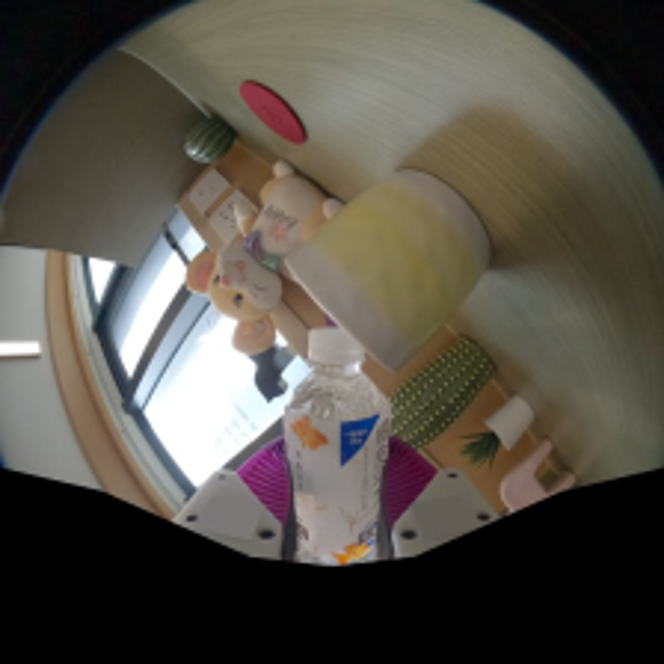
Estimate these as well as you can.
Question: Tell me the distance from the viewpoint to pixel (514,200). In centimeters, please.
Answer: 7.0 centimetres

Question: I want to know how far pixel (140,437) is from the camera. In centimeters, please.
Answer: 121.6 centimetres

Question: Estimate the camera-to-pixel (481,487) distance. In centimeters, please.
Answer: 35.4 centimetres

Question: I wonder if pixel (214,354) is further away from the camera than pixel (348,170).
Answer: Yes

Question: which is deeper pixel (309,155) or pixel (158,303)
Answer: Pixel (158,303)

